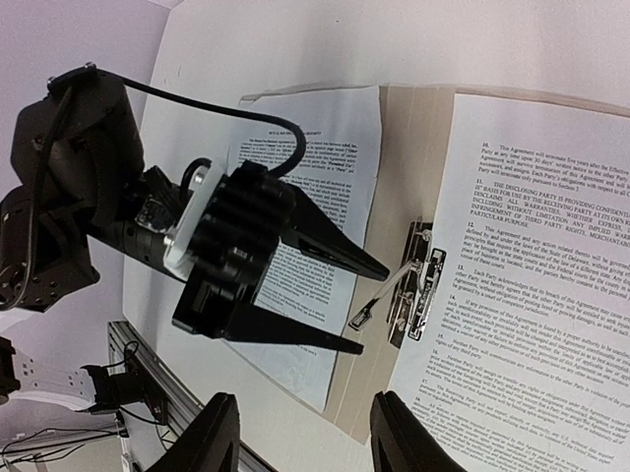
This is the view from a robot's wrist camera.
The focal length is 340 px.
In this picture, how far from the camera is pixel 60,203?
16.5 centimeters
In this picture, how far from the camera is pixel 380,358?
26.7 centimeters
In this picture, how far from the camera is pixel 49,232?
17.1 centimeters
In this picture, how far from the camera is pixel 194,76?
49.0 centimeters
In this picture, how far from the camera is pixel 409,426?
7.1 centimeters
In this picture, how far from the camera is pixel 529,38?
18.3 centimeters
